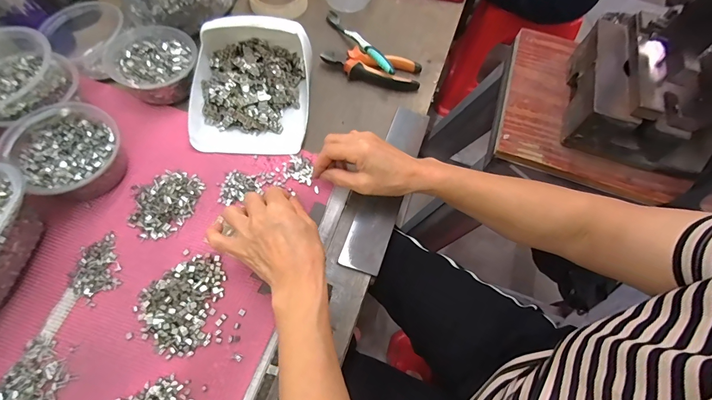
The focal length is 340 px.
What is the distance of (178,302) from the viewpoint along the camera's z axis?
355 mm

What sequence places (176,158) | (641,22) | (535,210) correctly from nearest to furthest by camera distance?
(535,210), (176,158), (641,22)

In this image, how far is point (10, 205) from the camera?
0.33 m

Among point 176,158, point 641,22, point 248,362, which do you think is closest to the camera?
point 248,362

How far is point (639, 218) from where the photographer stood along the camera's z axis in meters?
0.33

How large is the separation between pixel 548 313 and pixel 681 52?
711 millimetres

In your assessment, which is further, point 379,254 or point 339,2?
point 339,2

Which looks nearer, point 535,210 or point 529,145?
point 535,210

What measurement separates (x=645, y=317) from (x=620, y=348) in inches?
1.53

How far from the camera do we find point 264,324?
1.178 feet

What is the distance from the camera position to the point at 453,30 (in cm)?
58.0

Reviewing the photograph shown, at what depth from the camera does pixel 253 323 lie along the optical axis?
359 millimetres

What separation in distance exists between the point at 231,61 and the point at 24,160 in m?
0.26

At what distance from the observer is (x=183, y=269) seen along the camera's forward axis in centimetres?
37.1

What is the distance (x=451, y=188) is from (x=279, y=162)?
219 mm

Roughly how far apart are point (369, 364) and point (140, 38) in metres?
0.60

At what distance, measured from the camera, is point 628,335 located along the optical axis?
267 mm

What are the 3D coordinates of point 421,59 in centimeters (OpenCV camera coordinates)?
(10.6, -22.8, 55.1)

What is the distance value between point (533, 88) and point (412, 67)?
225mm

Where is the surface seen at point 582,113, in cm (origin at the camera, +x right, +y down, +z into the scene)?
(33.0, -12.6, 49.5)

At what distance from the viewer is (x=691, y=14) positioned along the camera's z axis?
396mm

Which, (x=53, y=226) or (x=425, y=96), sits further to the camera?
(x=425, y=96)

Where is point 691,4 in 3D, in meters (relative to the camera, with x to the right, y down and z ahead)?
(0.392, -0.228, 0.396)
